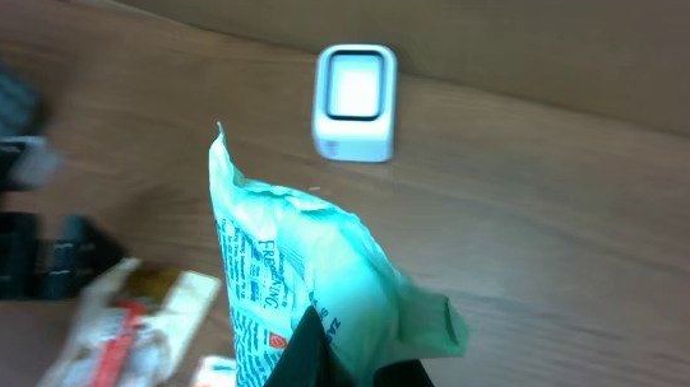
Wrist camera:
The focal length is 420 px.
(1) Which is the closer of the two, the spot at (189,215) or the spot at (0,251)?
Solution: the spot at (0,251)
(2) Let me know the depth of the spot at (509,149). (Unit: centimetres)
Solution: 50.0 centimetres
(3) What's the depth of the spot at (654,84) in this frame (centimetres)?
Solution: 42.0 centimetres
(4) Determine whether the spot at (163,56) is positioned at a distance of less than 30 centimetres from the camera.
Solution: no
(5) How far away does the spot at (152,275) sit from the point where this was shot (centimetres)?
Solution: 50.2 centimetres
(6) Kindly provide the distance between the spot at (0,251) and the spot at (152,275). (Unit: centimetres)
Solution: 19.0 centimetres
